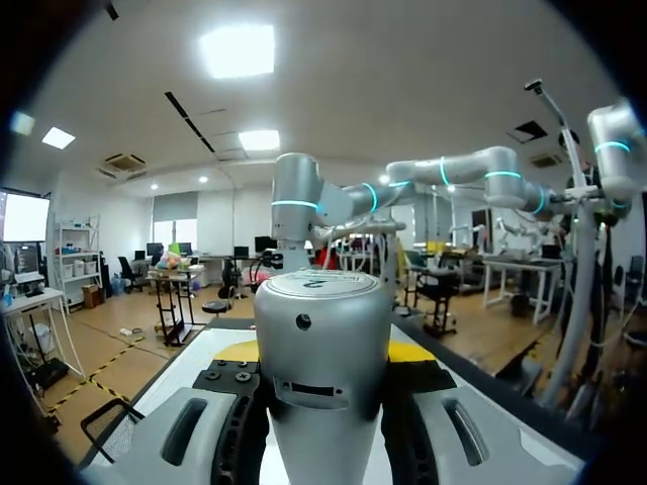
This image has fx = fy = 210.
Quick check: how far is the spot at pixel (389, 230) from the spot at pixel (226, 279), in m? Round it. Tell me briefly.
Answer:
It's about 3.0 m.
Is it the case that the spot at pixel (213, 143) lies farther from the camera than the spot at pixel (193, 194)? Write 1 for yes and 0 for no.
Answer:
0
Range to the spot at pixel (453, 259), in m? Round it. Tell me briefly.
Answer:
Roughly 2.8 m from the viewpoint.
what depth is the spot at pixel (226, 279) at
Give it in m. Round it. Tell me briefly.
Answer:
3.6 m or so.
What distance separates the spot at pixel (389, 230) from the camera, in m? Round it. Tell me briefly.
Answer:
About 2.0 m.
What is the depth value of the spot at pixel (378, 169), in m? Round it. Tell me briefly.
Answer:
Roughly 4.3 m.
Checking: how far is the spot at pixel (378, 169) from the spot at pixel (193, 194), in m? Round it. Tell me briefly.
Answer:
Approximately 4.3 m.
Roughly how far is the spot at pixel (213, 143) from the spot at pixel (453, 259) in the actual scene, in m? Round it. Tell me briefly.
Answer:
Roughly 4.1 m in a straight line.
